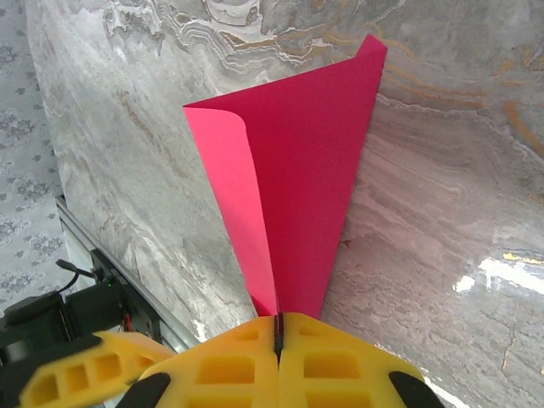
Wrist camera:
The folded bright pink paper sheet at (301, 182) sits 5.3 inches from the camera.
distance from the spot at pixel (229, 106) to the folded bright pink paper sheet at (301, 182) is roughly 1.6 inches
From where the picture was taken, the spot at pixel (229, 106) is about 4.6 inches away.
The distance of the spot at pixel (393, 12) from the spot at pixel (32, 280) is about 31.2 inches.
